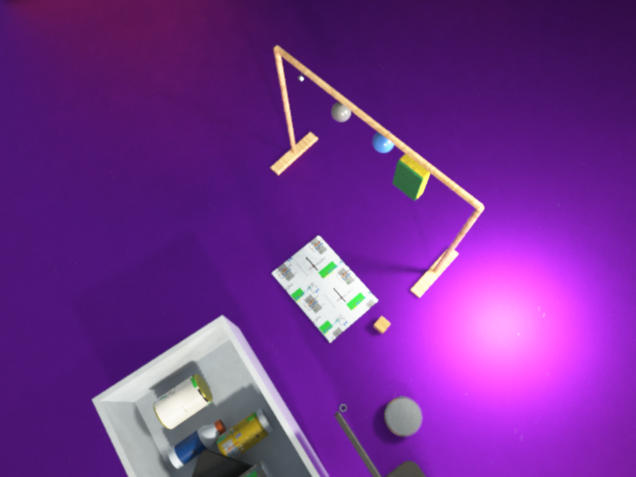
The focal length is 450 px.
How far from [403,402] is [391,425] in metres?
0.057

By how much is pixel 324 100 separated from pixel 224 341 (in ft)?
2.478

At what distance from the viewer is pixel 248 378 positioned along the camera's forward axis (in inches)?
43.24

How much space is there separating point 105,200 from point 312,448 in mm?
853

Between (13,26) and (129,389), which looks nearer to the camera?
(129,389)

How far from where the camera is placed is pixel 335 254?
119.0cm

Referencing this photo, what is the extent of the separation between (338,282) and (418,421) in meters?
0.377

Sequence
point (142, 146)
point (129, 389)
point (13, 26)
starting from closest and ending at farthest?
1. point (129, 389)
2. point (142, 146)
3. point (13, 26)

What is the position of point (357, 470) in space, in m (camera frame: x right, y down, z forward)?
(0.090, 0.522, 1.020)

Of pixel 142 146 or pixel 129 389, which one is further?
pixel 142 146

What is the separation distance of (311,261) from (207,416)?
1.459 ft

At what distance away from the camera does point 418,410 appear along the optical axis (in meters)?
1.025

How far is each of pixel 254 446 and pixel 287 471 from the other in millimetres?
92

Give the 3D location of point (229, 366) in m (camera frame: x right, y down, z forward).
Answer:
(-0.213, 0.309, 1.110)

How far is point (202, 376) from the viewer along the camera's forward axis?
43.48 inches

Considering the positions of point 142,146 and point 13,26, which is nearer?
point 142,146

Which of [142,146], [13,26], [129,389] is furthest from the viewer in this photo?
[13,26]

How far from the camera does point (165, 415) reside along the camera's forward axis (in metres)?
1.009

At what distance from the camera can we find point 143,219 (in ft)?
4.131

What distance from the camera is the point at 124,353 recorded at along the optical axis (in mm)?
1135

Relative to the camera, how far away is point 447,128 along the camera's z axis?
4.331 ft

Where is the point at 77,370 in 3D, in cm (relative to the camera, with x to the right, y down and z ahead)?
(-57.8, 31.9, 112.6)

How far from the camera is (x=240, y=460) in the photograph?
103.7cm
